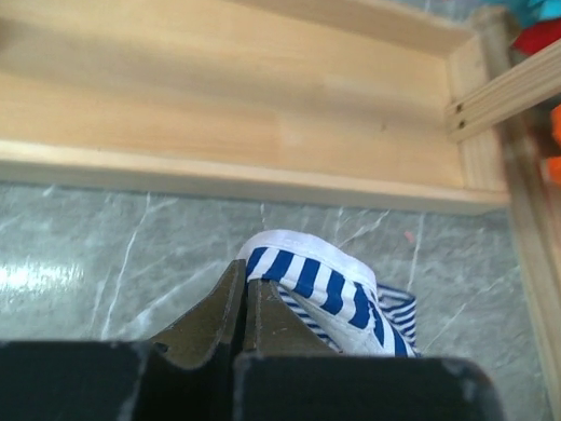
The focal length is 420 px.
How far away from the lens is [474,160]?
1.741ft

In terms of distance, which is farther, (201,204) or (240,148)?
(240,148)

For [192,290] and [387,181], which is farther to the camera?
[387,181]

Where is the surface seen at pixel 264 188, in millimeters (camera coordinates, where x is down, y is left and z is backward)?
(-20, 14, -387)

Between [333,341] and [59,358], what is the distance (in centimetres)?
13.3

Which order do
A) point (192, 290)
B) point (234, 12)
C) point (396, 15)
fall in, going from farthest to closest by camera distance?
1. point (396, 15)
2. point (234, 12)
3. point (192, 290)

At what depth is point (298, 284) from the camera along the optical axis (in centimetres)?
14.4

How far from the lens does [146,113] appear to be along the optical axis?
388 millimetres

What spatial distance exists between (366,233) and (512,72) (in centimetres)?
23.9

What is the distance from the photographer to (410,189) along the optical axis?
0.43 metres

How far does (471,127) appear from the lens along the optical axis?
520 millimetres

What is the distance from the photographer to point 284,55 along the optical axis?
18.49 inches

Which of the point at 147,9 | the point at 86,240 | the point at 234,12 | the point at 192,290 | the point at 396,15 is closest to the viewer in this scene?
the point at 86,240

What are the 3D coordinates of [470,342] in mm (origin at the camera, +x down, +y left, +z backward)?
(153, -221, -489)

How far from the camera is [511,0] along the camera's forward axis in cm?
53.4

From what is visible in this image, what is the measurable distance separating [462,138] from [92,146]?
434mm

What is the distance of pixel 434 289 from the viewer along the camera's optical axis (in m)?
0.48

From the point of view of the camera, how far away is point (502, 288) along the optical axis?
531mm

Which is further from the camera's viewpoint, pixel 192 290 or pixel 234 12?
pixel 234 12

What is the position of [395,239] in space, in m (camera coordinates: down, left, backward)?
(0.032, -0.129, -0.479)

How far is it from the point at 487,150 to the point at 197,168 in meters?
0.36

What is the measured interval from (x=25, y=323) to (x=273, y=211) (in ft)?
0.77

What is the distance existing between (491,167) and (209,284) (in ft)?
1.18
